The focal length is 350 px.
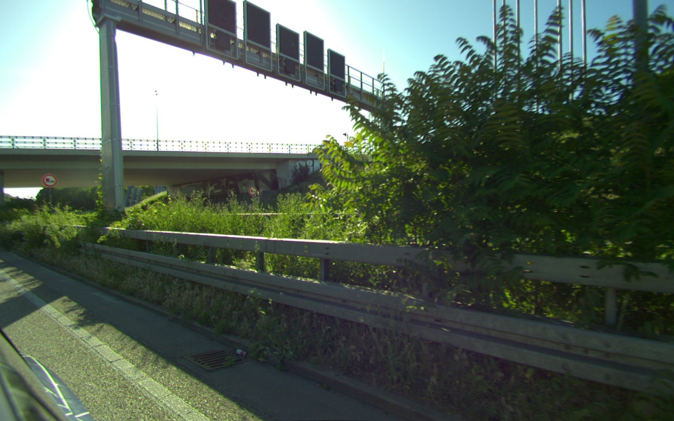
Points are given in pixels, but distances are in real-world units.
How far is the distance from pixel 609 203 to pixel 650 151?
40 centimetres

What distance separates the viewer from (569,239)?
2381mm

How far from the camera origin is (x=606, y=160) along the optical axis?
238 cm

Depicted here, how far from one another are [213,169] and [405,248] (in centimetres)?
3995

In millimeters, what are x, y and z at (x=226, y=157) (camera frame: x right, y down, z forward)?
(-11344, -5394, 37685)

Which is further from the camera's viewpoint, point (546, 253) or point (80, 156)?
point (80, 156)

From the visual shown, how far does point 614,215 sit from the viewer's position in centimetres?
227

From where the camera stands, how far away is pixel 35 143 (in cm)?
3094

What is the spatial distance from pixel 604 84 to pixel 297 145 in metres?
38.5

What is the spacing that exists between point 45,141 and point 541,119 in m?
39.9

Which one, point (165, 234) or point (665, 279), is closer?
point (665, 279)

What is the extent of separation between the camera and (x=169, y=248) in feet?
23.1

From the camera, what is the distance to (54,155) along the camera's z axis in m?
31.8

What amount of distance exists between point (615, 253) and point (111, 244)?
31.2 ft

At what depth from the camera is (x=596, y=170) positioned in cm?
232

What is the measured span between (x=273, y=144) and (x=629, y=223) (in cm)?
3862

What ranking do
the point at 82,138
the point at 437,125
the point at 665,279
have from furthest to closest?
the point at 82,138 → the point at 437,125 → the point at 665,279

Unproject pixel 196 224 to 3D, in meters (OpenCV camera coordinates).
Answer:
(-2.84, 0.31, 7.32)

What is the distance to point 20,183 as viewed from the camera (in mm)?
46569

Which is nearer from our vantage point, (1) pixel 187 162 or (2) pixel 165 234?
(2) pixel 165 234

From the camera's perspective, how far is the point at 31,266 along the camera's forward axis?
1039cm

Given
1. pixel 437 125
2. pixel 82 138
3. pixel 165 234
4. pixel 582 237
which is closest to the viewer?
pixel 582 237

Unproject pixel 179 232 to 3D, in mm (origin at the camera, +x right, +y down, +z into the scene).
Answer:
(-3231, 469, 7416)
